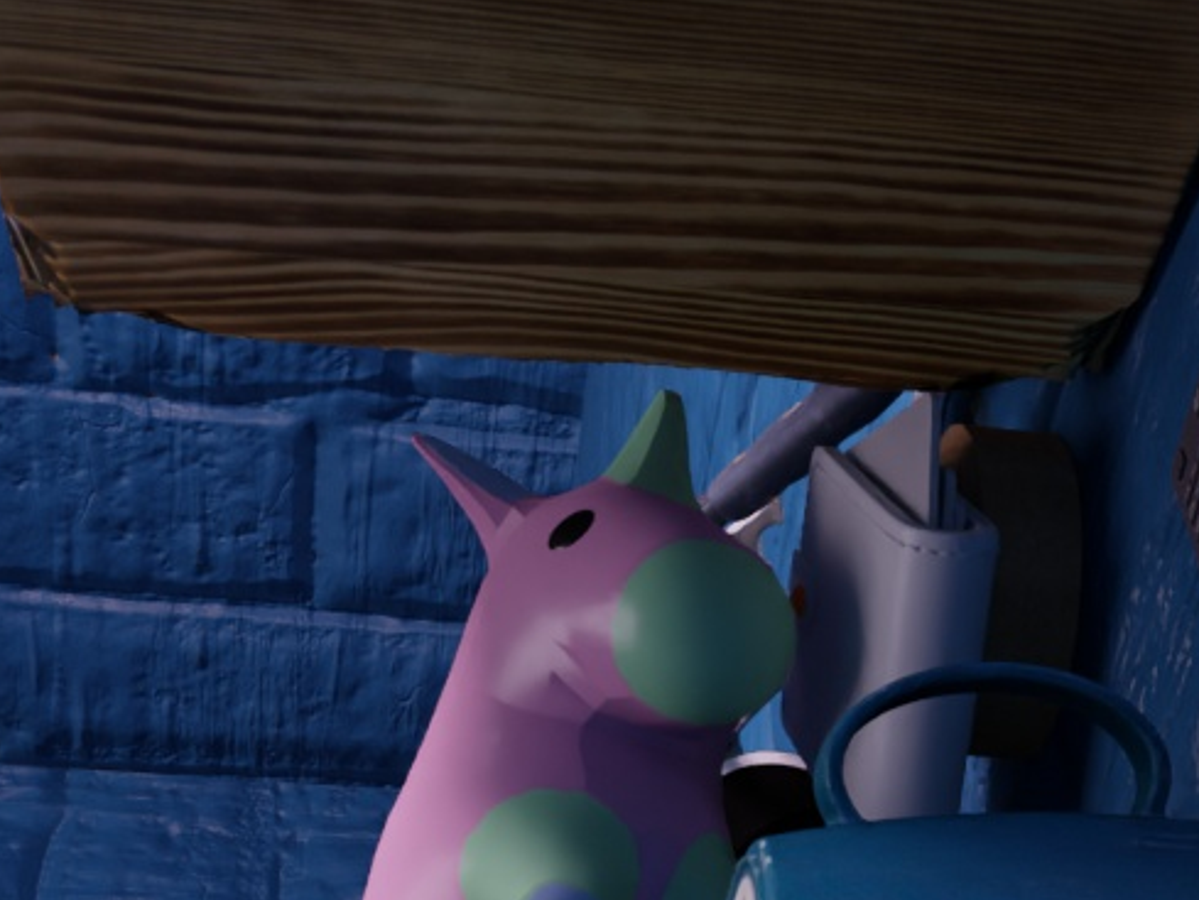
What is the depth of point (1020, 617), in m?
0.62
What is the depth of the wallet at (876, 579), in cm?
61.1
